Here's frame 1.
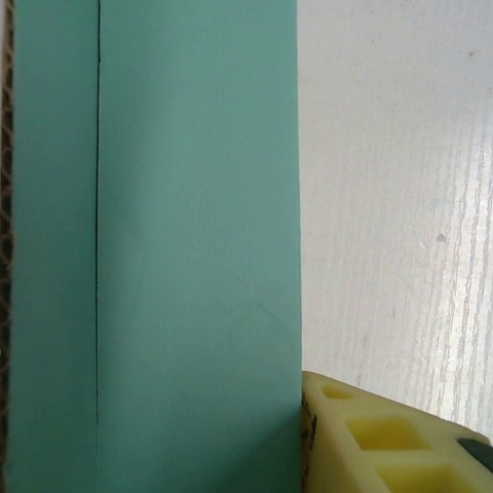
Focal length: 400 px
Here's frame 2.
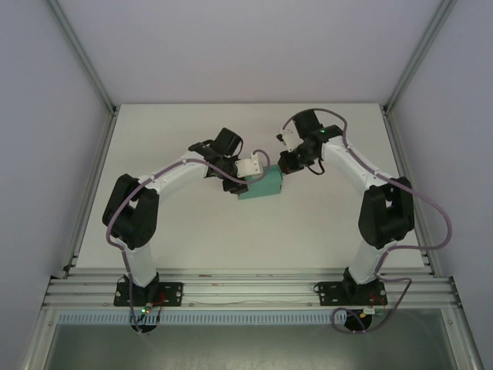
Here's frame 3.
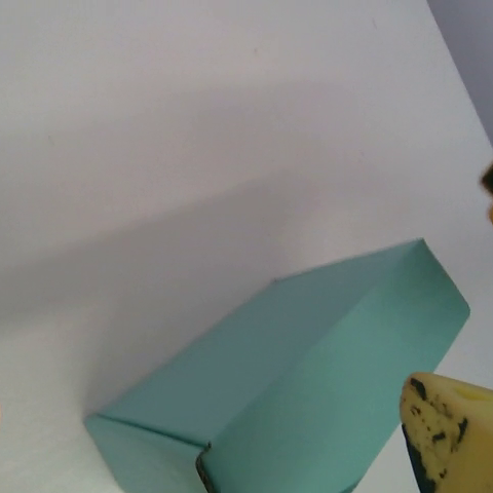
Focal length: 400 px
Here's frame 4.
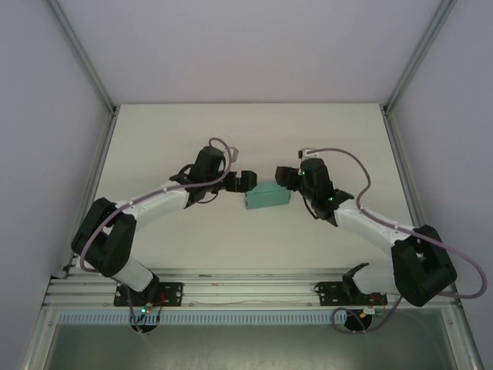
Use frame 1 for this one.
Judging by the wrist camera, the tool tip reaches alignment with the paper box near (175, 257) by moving up.
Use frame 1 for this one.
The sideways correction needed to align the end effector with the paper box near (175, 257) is 0.005 metres to the left.
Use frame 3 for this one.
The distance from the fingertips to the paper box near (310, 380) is 0.053 metres.
